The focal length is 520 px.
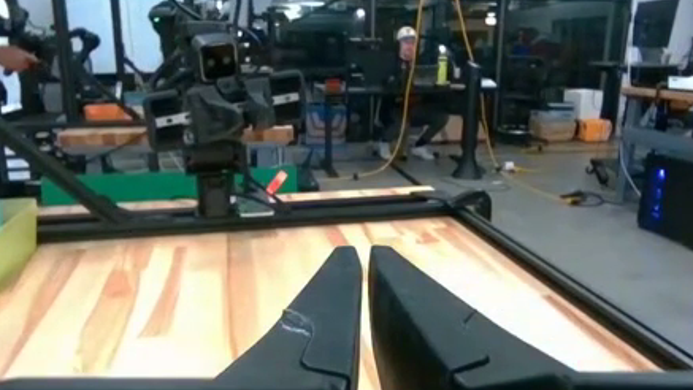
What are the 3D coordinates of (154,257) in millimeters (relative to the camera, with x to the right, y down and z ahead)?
(-251, 82, 663)

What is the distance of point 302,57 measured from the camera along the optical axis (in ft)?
16.51

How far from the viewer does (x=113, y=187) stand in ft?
5.28

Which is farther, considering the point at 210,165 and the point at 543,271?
the point at 210,165

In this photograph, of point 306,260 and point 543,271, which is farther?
point 306,260

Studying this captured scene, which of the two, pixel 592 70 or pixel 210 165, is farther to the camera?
pixel 592 70

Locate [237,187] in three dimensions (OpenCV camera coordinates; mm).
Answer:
(-176, -12, 819)

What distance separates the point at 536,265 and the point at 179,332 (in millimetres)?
409

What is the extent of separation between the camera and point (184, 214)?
78.6 centimetres

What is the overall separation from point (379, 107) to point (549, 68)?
6.474 feet

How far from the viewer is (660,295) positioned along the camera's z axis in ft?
8.04

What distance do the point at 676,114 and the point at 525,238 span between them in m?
1.53

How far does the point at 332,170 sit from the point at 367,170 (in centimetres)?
34.2

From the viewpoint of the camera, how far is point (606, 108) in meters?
5.63

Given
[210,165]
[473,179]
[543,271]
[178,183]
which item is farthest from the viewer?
[473,179]

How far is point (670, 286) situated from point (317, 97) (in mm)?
3312

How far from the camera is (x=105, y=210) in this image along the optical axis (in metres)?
0.71

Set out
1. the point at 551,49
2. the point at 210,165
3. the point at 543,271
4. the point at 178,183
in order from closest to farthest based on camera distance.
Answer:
the point at 543,271 < the point at 210,165 < the point at 178,183 < the point at 551,49

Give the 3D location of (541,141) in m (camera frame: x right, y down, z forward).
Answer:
(2.131, -0.586, 5.733)

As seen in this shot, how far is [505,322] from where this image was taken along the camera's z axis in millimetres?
511

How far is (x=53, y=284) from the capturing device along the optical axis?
1.903ft

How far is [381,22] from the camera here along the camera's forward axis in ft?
16.87

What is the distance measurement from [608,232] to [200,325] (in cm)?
330.3
